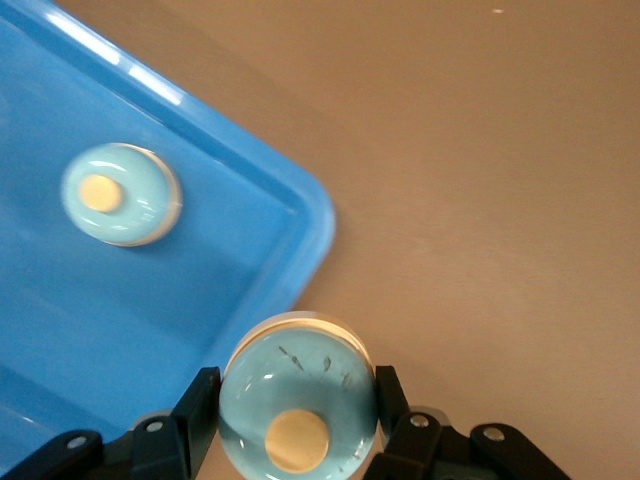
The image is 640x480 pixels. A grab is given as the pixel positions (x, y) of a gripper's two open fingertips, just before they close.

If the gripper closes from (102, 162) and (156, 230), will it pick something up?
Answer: No

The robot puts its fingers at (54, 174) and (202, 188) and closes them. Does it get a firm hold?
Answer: Yes

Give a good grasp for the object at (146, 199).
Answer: [[124, 260], [137, 128]]

